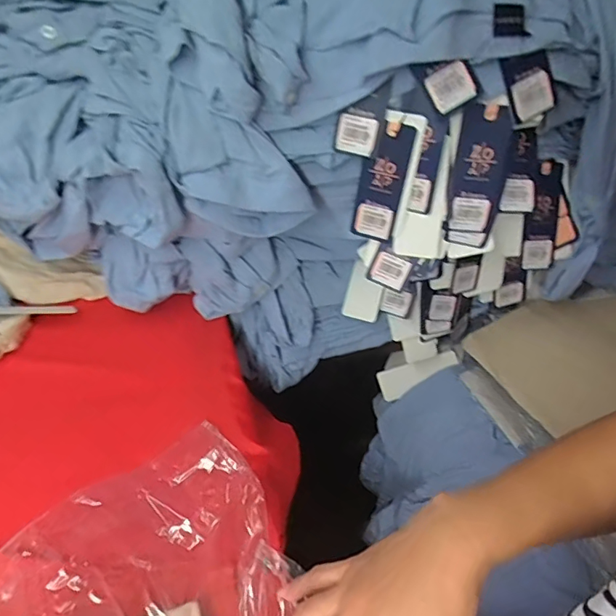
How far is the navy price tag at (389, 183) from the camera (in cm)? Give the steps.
Opposite edges: (403, 111), (369, 239)
Physical span: about 13.1 cm
Span in pixels = sqrt((403 - 369)^2 + (239 - 111)^2) = 132 px
Focal length: about 480 px
Distance = focal length * physical span / span in pixels = 480 * 13.1 / 132 = 47.6 cm
